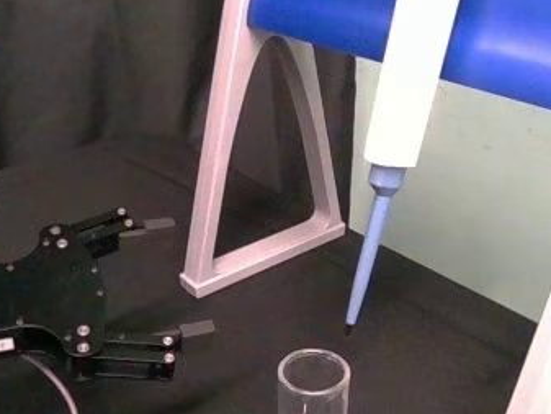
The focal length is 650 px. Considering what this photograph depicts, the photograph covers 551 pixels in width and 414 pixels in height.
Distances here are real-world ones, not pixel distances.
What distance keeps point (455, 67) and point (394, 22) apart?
0.040 m

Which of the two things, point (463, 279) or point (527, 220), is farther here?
point (463, 279)

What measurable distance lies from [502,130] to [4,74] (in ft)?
1.907

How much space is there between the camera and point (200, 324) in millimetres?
334

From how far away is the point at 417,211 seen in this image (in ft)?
3.062

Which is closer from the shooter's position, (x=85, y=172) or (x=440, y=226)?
(x=85, y=172)

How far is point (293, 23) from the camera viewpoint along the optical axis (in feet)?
1.362

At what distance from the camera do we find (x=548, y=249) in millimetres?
796

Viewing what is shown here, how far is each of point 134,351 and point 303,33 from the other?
21.9cm

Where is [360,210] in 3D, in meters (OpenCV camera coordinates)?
(0.128, 0.006, 0.978)

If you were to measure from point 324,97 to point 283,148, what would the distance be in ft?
0.315

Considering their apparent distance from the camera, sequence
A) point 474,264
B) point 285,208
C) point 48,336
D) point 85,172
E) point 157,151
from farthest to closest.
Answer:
point 474,264 > point 157,151 > point 85,172 > point 285,208 > point 48,336

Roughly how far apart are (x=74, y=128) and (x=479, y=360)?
21.45 inches

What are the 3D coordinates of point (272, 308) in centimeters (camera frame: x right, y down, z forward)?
(-0.3, 8.0, 50.2)

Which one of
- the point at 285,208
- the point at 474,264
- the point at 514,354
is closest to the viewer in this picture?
the point at 514,354

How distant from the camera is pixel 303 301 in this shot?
1.676 ft

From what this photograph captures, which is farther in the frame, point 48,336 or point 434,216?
point 434,216

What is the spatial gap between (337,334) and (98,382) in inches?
6.82

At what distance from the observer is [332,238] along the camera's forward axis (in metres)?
0.595

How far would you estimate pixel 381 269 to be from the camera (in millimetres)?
552

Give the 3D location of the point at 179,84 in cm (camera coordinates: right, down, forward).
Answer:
(-12.1, -15.2, 81.3)

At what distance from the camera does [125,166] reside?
0.737 meters

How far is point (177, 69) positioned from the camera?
2.634 feet
